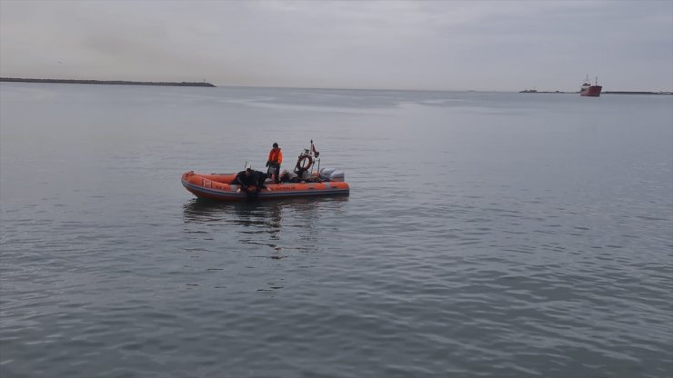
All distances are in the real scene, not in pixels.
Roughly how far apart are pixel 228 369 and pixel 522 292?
7885 millimetres

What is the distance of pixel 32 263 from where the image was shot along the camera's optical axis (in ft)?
50.4

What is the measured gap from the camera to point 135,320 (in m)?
12.0

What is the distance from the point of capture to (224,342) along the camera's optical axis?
11125 millimetres

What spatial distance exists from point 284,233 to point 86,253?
6.43 m

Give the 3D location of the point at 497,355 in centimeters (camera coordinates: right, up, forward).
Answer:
(310, -323, 1099)

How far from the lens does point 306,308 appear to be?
12977 millimetres

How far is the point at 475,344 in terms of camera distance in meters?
11.4

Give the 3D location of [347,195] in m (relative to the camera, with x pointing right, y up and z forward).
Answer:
(0.53, -0.32, 26.52)

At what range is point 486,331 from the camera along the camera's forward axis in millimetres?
12039

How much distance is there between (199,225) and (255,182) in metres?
4.47

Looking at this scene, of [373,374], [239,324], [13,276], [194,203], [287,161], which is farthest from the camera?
[287,161]

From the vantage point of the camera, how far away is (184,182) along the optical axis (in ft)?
80.1

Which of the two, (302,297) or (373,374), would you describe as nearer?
(373,374)

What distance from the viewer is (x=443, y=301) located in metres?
13.5

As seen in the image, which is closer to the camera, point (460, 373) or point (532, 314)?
point (460, 373)

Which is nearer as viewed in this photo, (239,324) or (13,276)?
(239,324)

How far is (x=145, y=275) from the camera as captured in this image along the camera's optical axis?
1478cm

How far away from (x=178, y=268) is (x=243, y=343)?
16.8 ft

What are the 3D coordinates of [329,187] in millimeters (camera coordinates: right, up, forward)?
(-314, 63, 26172)

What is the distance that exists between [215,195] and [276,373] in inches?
595

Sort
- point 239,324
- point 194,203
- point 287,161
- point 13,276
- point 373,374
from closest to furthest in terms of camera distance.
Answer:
point 373,374 → point 239,324 → point 13,276 → point 194,203 → point 287,161

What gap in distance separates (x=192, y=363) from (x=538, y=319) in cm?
754
